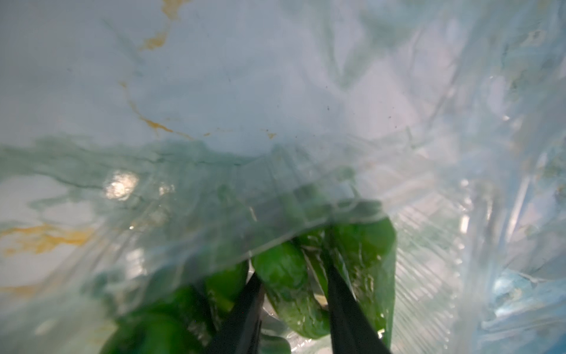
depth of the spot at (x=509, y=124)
12.0 centimetres

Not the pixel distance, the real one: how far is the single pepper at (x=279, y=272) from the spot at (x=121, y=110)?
8.0 centimetres

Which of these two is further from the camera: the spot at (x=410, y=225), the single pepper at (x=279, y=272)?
the spot at (x=410, y=225)

